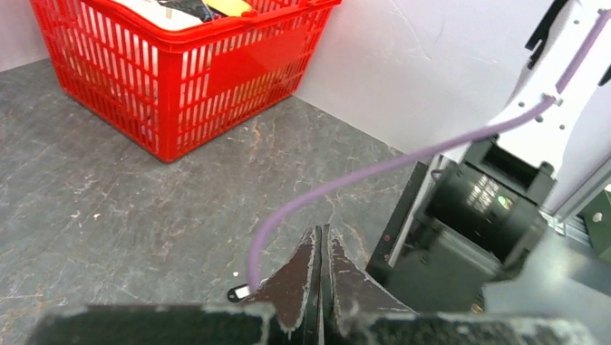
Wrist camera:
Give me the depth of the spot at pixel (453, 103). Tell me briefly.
About 0.792 meters from the camera.
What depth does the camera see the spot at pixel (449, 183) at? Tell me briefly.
Maybe 0.283 meters.
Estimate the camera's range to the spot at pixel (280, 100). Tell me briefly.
About 0.842 meters from the camera.
